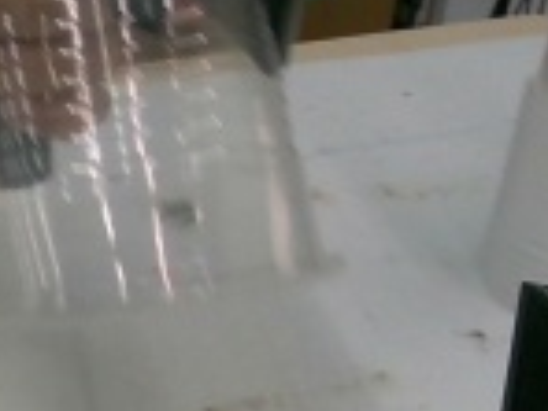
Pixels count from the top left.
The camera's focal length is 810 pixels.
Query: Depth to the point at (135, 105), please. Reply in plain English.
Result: About 120 mm from the camera.
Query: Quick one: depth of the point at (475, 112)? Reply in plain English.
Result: It's 537 mm away.
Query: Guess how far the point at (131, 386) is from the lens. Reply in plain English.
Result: Somewhere near 306 mm.
